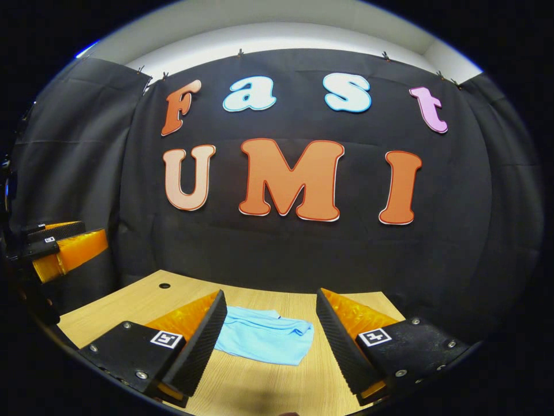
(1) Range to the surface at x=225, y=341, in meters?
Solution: 0.362 meters
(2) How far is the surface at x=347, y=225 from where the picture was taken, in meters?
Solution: 0.635 meters
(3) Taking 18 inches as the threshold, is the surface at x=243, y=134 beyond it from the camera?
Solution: Yes
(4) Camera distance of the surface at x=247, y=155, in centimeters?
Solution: 66.3 centimeters
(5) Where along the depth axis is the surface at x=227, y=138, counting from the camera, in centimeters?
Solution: 67.2 centimeters
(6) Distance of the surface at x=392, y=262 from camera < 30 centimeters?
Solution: No
